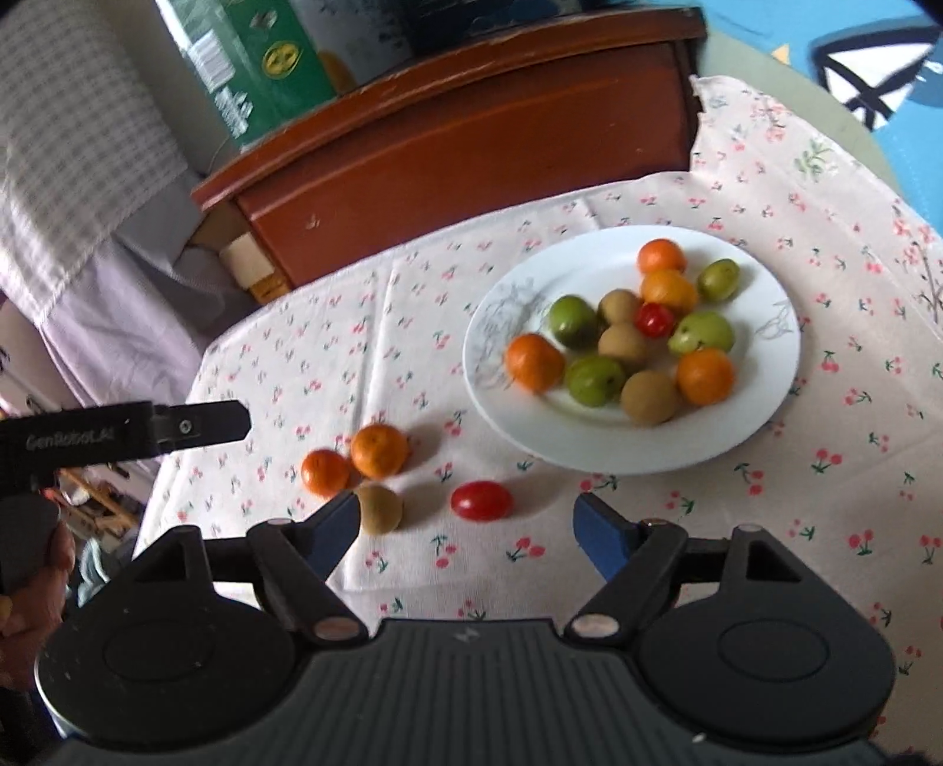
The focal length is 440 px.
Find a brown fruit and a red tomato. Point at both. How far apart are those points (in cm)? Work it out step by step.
Brown fruit: at (383, 508), depth: about 21.7 cm
Red tomato: at (481, 501), depth: about 20.3 cm
Offset across the image: about 5.0 cm
Depth offset = 21.7 - 20.3 = 1.4 cm
Distance = sqrt(offset across the image^2 + depth offset^2) = sqrt(5.0^2 + 1.4^2) = 5.2 cm
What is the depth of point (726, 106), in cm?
24.3
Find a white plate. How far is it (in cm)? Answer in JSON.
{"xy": [761, 406], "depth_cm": 17.5}
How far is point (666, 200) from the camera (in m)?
0.324
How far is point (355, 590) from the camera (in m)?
0.209
